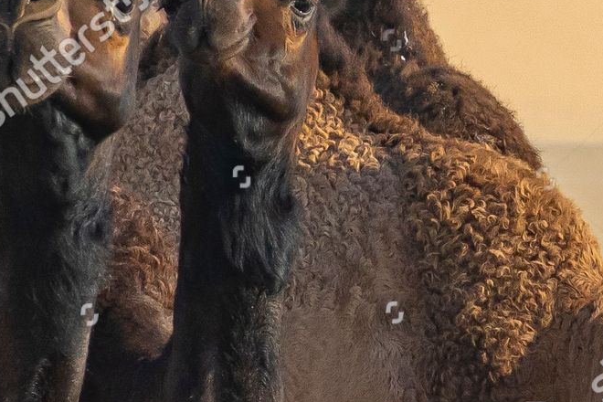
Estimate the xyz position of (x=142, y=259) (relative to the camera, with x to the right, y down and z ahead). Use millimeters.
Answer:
(-415, 154, 9668)

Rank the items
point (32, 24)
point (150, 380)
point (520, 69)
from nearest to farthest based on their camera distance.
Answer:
point (32, 24), point (150, 380), point (520, 69)

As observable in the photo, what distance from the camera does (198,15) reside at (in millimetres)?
7034

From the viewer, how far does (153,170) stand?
516 inches

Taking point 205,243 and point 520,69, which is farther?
point 520,69

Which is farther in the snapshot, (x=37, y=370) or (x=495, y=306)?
(x=495, y=306)

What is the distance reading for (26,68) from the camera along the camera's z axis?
6351 mm

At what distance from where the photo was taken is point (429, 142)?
13021 mm

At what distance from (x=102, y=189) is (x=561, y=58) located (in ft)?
173

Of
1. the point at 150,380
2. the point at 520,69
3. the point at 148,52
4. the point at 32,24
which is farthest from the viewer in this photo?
the point at 520,69

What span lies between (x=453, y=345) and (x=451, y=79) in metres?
2.38

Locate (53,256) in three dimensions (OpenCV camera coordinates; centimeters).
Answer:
(-45, 10, 670)

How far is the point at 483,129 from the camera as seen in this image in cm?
1396

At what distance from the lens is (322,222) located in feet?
41.9

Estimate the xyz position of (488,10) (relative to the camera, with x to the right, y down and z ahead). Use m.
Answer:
(3.12, -3.18, 62.06)

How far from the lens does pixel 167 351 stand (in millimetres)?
7890

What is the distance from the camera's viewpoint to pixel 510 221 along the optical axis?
12.4 m

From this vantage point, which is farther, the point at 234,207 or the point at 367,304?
the point at 367,304

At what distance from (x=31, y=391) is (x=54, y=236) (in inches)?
12.6

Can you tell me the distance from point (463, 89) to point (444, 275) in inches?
77.2

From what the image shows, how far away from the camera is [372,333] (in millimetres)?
12396

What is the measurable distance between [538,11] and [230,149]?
181 feet

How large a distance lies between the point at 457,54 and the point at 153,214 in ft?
154
